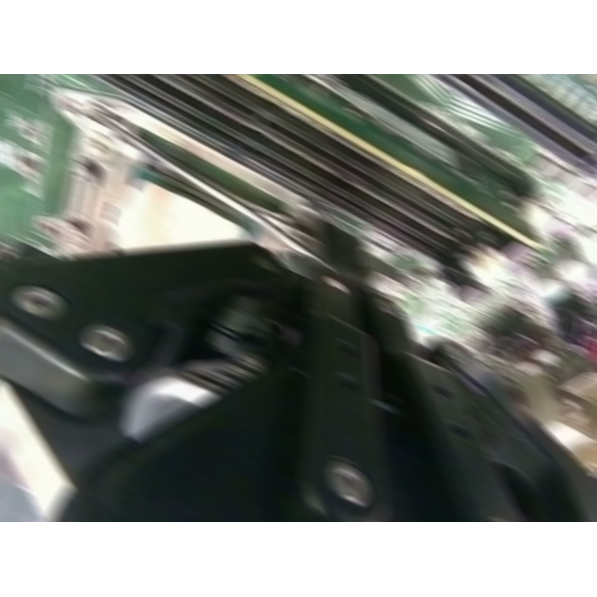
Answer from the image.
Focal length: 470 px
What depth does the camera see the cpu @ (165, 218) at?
About 15.8 cm.

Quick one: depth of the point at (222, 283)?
About 10.0 cm.

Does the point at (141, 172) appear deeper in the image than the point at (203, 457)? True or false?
True.

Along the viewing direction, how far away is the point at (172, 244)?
About 16.5 cm.

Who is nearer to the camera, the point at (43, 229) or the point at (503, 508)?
The point at (503, 508).

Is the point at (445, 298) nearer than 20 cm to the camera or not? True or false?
True.

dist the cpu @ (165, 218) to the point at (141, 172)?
About 1.7 cm.

